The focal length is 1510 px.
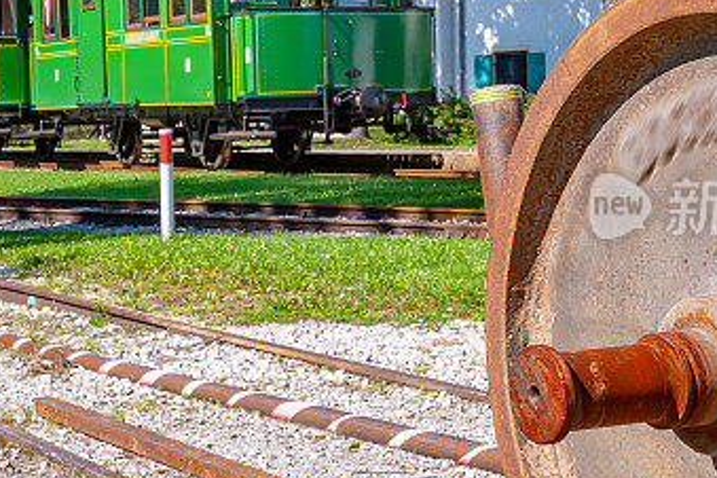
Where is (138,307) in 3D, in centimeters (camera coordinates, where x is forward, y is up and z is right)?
(880, -41, -129)

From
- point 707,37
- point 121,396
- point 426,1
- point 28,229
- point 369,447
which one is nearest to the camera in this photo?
point 707,37

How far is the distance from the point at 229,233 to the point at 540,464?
9.53 m

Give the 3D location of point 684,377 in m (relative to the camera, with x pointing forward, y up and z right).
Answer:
(2.33, -0.21, 0.49)

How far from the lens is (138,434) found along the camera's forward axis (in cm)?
508

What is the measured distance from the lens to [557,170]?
2.81 meters

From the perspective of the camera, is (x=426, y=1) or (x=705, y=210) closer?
(x=705, y=210)

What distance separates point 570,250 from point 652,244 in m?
0.20

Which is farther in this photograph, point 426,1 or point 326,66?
point 426,1

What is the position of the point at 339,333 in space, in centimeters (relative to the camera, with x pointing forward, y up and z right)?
(771, -48, -10)

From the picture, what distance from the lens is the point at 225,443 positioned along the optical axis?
211 inches

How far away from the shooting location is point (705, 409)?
235 cm

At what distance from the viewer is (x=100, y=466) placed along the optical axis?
16.0 ft

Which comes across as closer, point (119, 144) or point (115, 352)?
point (115, 352)

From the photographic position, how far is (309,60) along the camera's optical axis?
778 inches

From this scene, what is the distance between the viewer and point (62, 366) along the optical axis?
22.4 feet

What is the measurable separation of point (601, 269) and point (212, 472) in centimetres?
215

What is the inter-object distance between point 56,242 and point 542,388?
10.2m

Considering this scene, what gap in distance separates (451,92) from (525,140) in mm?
34708

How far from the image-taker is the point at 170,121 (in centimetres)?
2187

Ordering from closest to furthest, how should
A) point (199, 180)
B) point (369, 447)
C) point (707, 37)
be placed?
1. point (707, 37)
2. point (369, 447)
3. point (199, 180)

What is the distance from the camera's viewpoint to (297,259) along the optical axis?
10303 millimetres

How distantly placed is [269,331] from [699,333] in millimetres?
5520
